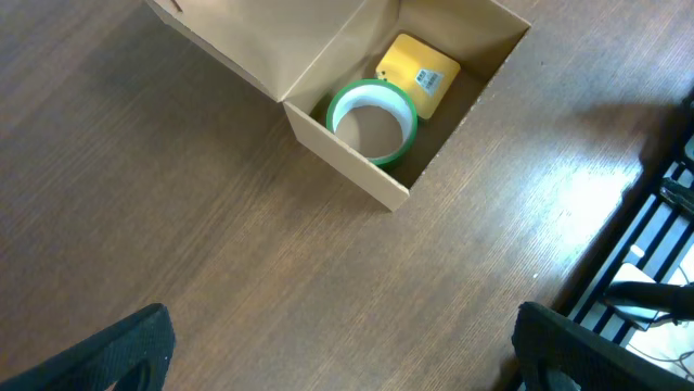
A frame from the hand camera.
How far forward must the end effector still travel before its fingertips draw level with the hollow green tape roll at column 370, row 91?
0.297 m
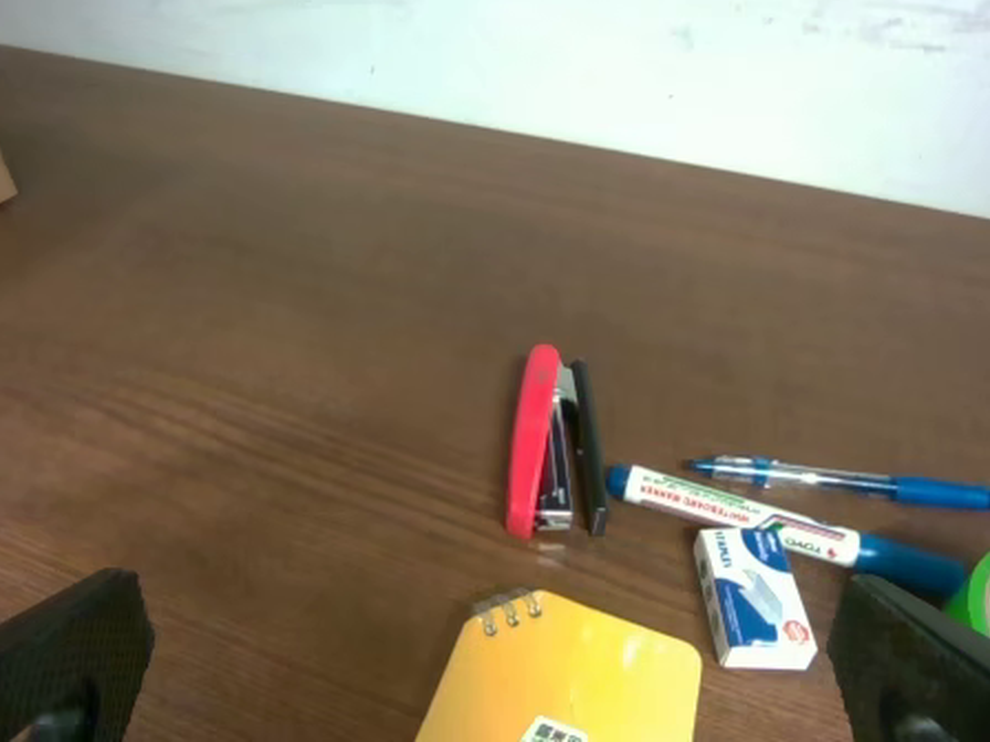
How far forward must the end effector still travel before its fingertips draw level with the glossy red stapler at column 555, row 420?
0.206 m
